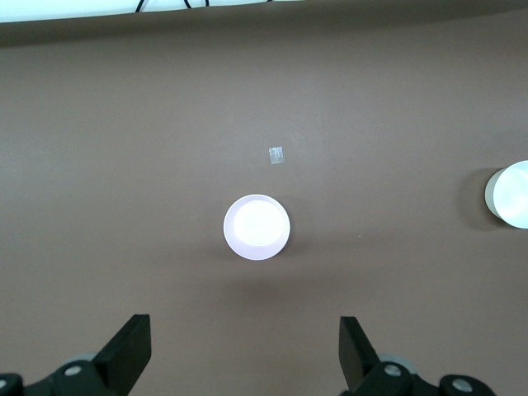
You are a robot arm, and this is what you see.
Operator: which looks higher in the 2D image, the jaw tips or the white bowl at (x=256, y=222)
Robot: In the 2D image, the white bowl at (x=256, y=222) appears higher than the jaw tips.
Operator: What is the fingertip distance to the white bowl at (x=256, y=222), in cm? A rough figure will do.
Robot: 45 centimeters, roughly.
